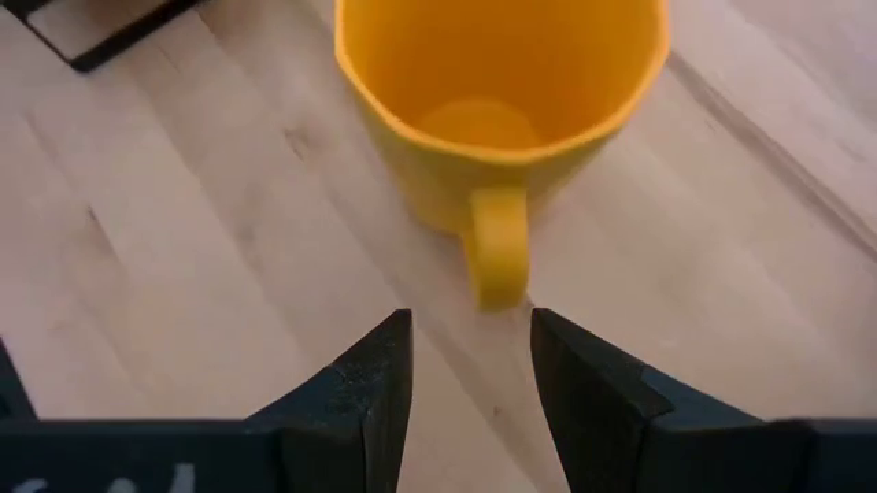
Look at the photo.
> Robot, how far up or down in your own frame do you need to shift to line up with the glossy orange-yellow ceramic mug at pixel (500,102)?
47 mm up.
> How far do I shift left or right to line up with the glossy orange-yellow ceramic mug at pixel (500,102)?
17 mm to the right.
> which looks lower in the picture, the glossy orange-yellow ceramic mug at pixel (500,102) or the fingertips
The fingertips.
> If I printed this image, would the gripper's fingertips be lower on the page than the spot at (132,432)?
No.
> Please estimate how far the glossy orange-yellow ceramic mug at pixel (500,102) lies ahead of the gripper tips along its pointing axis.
About 114 mm.
